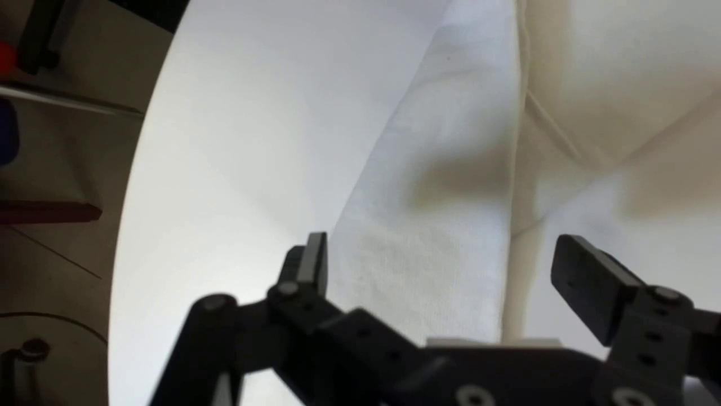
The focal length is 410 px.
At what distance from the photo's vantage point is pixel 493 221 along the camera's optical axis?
200 mm

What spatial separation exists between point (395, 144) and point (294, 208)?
0.065 m

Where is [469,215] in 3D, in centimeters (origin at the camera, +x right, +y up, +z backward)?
(5.4, -0.6, -20.2)

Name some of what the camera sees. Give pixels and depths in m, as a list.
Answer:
- folded strip [428, 242]: 0.207 m

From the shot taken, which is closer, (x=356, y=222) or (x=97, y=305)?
(x=356, y=222)

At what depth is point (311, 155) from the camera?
221 millimetres

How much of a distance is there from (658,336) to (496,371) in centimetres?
3.8

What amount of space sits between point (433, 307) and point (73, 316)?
1405 mm

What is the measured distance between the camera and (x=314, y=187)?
0.221 metres

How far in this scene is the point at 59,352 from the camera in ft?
4.153

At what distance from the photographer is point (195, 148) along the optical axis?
237 millimetres

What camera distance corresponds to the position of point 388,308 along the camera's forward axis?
214 millimetres

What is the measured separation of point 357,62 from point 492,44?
6.6 cm

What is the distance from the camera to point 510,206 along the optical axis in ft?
0.649

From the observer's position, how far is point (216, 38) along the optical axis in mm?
229

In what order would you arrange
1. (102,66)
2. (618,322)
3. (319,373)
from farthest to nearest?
1. (102,66)
2. (618,322)
3. (319,373)

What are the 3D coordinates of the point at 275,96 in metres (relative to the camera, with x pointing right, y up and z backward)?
(-0.046, 0.058, -0.224)

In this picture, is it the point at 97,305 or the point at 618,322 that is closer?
the point at 618,322
